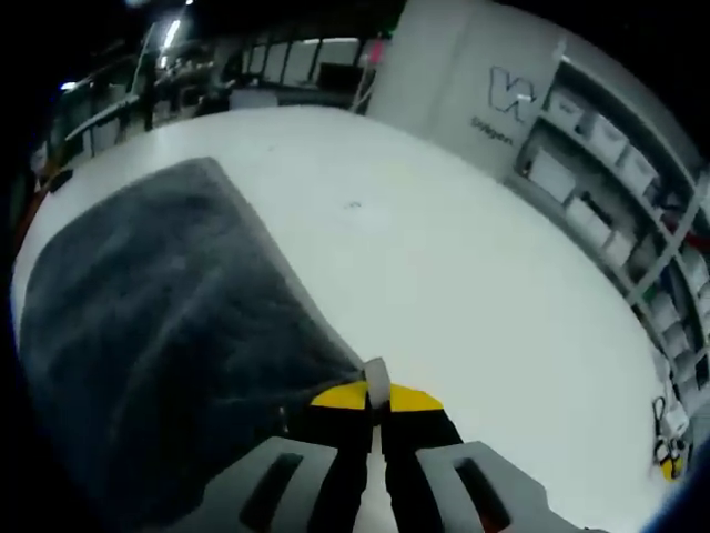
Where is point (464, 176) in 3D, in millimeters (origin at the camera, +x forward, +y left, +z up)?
(496, -227, 242)

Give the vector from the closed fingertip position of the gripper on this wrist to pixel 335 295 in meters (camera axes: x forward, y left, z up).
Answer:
(0.032, 0.035, 0.042)

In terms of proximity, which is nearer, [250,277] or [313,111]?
[250,277]

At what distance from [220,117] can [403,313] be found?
2.448 ft

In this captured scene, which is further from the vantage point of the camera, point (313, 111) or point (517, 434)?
point (313, 111)

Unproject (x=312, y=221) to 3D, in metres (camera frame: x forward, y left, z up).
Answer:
(0.210, 0.053, 0.051)

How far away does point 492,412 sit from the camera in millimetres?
124

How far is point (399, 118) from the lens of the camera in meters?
2.092

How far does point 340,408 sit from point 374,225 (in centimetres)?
18.3

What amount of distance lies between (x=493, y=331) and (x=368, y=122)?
79.2cm

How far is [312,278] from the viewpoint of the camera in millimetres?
165

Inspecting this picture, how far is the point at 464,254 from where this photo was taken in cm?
24.2

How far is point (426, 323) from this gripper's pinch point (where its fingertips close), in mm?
51

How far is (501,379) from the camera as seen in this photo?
5.69 inches

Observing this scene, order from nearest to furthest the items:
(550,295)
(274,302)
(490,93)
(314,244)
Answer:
(274,302) → (314,244) → (550,295) → (490,93)

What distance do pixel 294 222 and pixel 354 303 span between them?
0.325 feet

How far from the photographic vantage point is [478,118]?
167.0 cm

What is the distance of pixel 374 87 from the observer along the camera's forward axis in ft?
6.629

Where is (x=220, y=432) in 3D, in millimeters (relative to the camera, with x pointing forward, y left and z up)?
(78, 72, -75)

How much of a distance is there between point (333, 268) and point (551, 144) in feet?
7.655

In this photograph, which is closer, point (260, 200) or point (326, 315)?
point (326, 315)

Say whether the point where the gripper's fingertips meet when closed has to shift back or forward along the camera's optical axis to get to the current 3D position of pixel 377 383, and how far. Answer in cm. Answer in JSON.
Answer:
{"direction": "back", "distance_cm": 3.8}

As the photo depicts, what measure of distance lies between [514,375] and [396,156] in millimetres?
445

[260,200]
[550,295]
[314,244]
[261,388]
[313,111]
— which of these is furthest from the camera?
[313,111]

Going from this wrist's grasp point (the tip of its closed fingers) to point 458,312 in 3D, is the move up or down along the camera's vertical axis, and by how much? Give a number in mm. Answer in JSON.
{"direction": "up", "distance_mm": 26}

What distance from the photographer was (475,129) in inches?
69.01

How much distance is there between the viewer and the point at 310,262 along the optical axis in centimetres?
17.4
